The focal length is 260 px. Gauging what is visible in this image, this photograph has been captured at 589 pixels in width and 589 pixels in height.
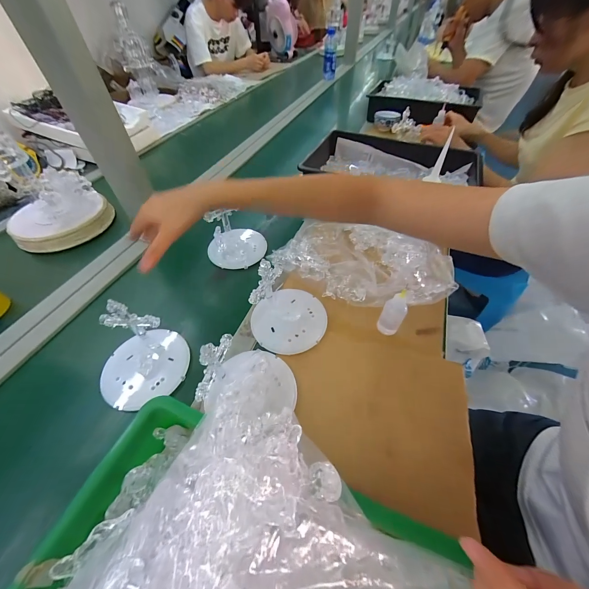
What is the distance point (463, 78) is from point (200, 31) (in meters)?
1.53

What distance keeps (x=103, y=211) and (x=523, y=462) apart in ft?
3.18

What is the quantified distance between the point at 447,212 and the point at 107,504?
456mm

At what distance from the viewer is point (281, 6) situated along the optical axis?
1.75 meters

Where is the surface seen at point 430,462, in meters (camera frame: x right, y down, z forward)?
(0.172, 0.213, 0.324)

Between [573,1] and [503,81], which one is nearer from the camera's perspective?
[573,1]

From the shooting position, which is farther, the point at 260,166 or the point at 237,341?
the point at 260,166

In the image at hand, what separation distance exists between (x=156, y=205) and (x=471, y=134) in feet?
3.33

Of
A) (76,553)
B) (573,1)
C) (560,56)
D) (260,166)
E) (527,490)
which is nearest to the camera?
(76,553)

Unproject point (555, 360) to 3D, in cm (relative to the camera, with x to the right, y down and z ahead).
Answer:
(88.3, 22.4, 86.4)

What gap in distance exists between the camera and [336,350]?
0.42m

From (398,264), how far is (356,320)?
0.465 feet

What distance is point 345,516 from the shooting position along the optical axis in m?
0.23

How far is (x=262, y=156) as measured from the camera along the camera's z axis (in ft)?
3.32

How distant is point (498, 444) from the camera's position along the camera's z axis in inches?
16.45

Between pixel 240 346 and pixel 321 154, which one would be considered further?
pixel 321 154

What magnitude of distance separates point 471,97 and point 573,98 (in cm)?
51.8

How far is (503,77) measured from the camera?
113.9 centimetres

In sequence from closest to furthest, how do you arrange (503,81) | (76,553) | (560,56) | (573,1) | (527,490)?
(76,553) < (527,490) < (573,1) < (560,56) < (503,81)

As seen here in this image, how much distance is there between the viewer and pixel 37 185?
560 millimetres

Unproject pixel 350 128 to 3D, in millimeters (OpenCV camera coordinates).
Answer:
(270, -801, 1236)

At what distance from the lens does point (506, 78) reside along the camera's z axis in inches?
45.05

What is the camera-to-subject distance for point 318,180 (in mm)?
321
